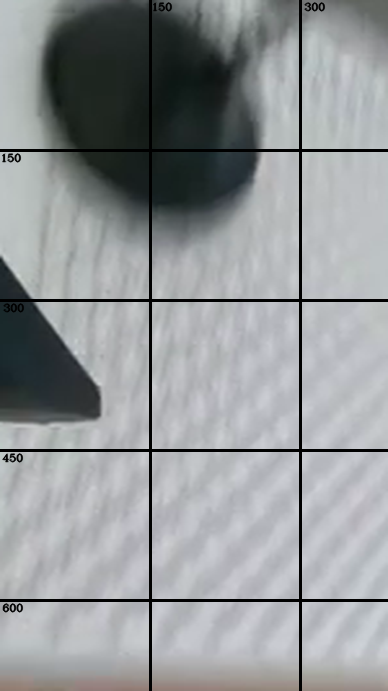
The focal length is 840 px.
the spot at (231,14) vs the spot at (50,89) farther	the spot at (231,14)
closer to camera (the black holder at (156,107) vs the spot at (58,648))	the spot at (58,648)
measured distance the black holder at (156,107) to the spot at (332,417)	0.106 metres
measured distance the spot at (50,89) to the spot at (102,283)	0.051 metres
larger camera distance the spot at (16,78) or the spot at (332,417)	the spot at (332,417)
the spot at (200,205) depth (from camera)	0.236 metres
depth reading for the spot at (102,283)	0.228 metres
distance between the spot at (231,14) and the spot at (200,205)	0.076 metres
